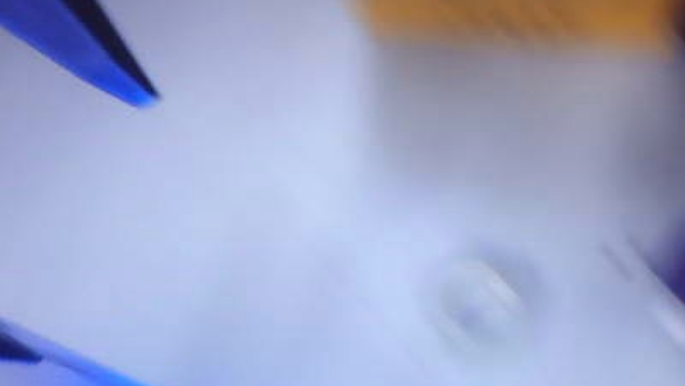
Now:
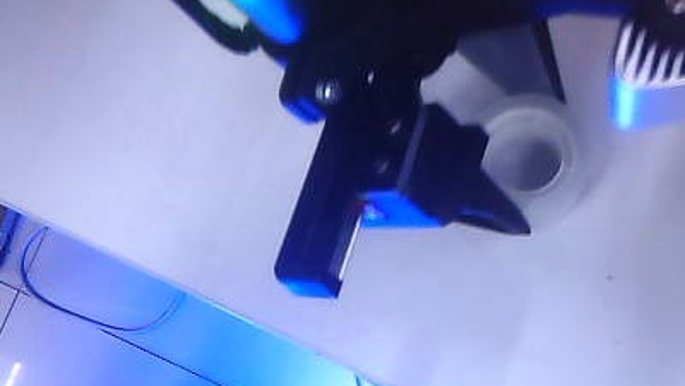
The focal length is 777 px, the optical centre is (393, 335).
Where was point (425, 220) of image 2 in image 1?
moved
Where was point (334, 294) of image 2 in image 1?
moved
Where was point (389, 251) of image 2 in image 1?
[346, 371]
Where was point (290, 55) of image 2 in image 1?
moved
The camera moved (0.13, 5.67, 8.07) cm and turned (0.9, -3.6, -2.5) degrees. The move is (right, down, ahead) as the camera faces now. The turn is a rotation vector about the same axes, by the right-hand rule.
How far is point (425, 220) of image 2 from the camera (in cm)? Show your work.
Match in image 1: it moved, so can't triangulate
Estimated depth: about 20.6 cm
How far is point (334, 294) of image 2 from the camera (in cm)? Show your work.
Match in image 1: it moved, so can't triangulate
Estimated depth: about 19.6 cm
